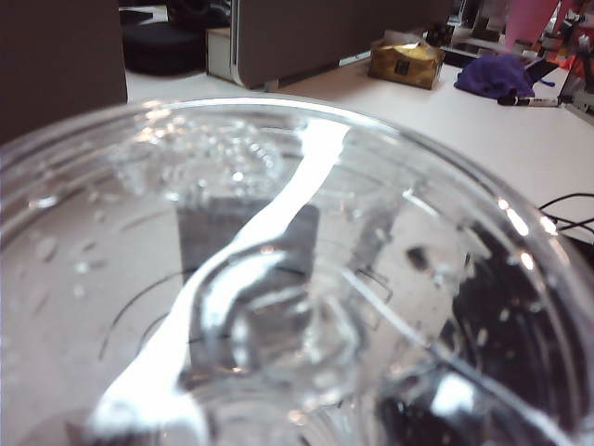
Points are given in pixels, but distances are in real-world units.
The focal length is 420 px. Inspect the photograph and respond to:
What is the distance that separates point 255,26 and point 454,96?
0.417 meters

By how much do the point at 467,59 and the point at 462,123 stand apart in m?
0.451

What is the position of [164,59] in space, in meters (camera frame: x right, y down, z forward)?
(-0.238, -0.280, 0.718)

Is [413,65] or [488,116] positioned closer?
[488,116]

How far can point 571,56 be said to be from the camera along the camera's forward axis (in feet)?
4.092

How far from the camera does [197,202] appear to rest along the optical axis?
16.5cm

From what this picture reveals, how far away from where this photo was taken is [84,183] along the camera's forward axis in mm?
157

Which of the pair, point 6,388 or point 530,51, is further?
point 530,51

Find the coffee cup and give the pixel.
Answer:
(279, 280)

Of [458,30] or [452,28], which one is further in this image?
[458,30]

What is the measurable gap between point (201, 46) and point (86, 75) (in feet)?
1.211

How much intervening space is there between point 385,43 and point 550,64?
59.9cm

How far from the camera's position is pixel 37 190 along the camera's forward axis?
0.493 feet

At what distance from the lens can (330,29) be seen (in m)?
0.801

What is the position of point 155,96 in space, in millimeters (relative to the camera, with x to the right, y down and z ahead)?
(-227, -194, 643)

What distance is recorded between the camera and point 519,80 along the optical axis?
840 mm

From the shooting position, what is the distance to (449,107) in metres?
0.766

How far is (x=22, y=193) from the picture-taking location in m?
0.148
